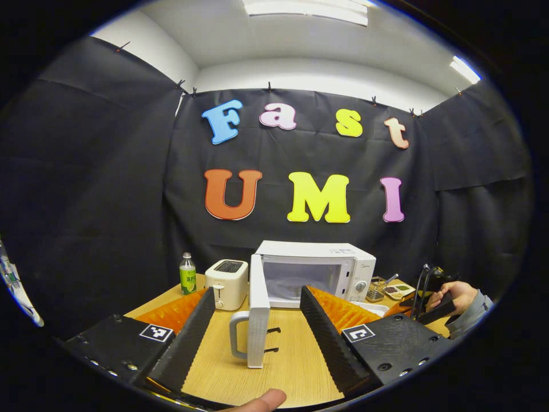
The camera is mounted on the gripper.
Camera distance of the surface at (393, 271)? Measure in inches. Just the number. 35.7
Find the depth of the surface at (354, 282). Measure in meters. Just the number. 0.538
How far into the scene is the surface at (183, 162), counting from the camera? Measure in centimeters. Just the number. 95.1
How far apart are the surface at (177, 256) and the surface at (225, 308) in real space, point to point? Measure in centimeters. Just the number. 56.6
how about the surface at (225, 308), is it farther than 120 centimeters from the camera no
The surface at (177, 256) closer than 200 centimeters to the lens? yes
